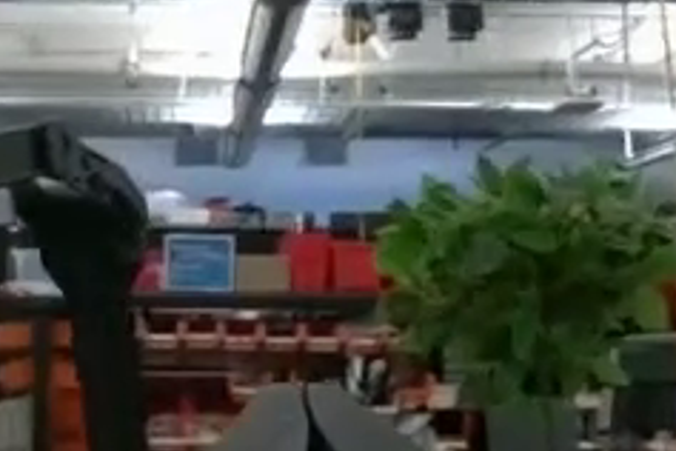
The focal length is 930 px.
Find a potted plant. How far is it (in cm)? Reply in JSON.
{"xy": [531, 261], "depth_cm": 62.6}
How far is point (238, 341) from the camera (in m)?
2.455
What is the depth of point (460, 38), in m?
5.045
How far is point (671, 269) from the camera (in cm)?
64.2
